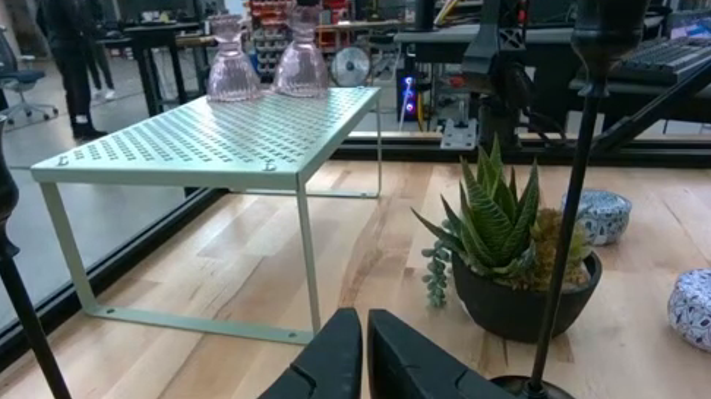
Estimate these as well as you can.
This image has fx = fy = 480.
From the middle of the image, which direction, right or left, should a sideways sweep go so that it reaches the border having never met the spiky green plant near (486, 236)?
Left
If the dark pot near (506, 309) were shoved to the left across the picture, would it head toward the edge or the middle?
The middle
